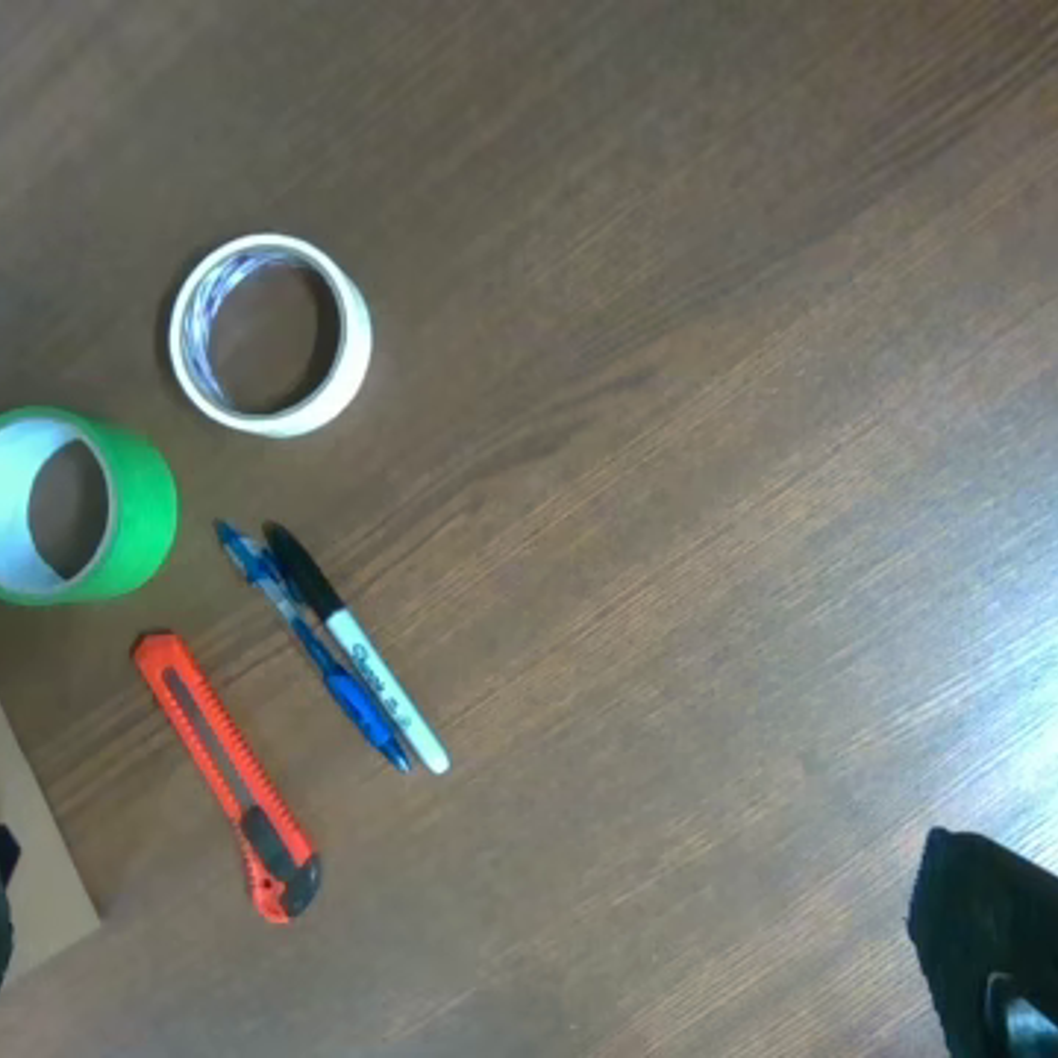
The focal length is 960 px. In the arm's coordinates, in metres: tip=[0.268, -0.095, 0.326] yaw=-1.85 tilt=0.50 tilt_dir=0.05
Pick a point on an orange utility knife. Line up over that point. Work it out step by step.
Orange utility knife: at (277, 850)
Spot straight below the gripper: (603, 636)
Error right in the picture: about -0.149 m
Error up in the picture: about -0.102 m
Picture right, in the arm's axes = (cos(yaw), sin(yaw)) = (cos(-1.85), sin(-1.85)) = (-0.276, -0.961)
Picture up, in the arm's axes = (-sin(yaw), cos(yaw)) = (0.961, -0.276)
Move = error right * picture right + error up * picture up = -0.149 * (-0.276, -0.961) + (-0.102) * (0.961, -0.276) = (-0.057, 0.171) m
New position = tip + move = (0.268, -0.095) + (-0.057, 0.171) = (0.211, 0.076) m
Length of the move = sqrt((-0.057)^2 + 0.171^2) = 0.180 m
Lined up before the move (within 0.02 m)? 0.180 >= 0.02, so no
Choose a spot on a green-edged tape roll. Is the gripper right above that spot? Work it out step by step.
Green-edged tape roll: at (22, 439)
Spot straight below the gripper: (603, 636)
Error right in the picture: about -0.270 m
Error up in the picture: about 0.089 m
Picture right, in the arm's axes = (cos(yaw), sin(yaw)) = (cos(-1.85), sin(-1.85)) = (-0.276, -0.961)
Picture up, in the arm's axes = (-sin(yaw), cos(yaw)) = (0.961, -0.276)
Move = error right * picture right + error up * picture up = -0.270 * (-0.276, -0.961) + 0.089 * (0.961, -0.276) = (0.160, 0.235) m
New position = tip + move = (0.268, -0.095) + (0.160, 0.235) = (0.428, 0.140) m
Length of the move = sqrt(0.160^2 + 0.235^2) = 0.284 m
Lined up (within 0.02 m)? 0.284 >= 0.02, so no
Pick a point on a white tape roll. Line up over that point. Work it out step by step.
White tape roll: at (257, 251)
Spot straight below the gripper: (603, 636)
Error right in the picture: about -0.160 m
Error up in the picture: about 0.178 m
Picture right, in the arm's axes = (cos(yaw), sin(yaw)) = (cos(-1.85), sin(-1.85)) = (-0.276, -0.961)
Picture up, in the arm's axes = (-sin(yaw), cos(yaw)) = (0.961, -0.276)
Move = error right * picture right + error up * picture up = -0.160 * (-0.276, -0.961) + 0.178 * (0.961, -0.276) = (0.215, 0.105) m
New position = tip + move = (0.268, -0.095) + (0.215, 0.105) = (0.483, 0.010) m
Length of the move = sqrt(0.215^2 + 0.105^2) = 0.239 m
Lined up before the move (within 0.02 m)? 0.239 >= 0.02, so no
